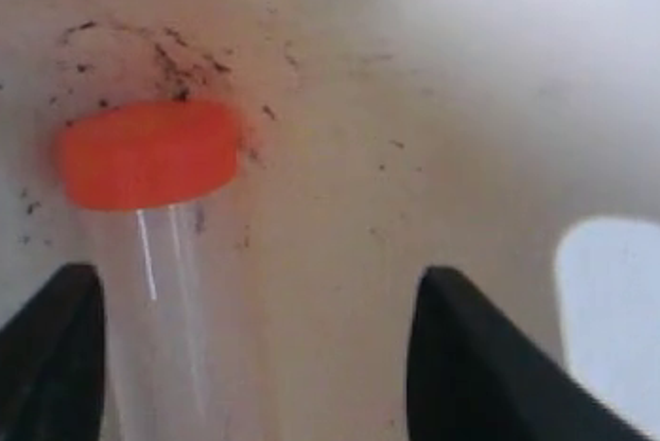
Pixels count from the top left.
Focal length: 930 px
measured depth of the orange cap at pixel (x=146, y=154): 0.173 m
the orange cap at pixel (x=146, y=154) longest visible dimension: 0.037 m
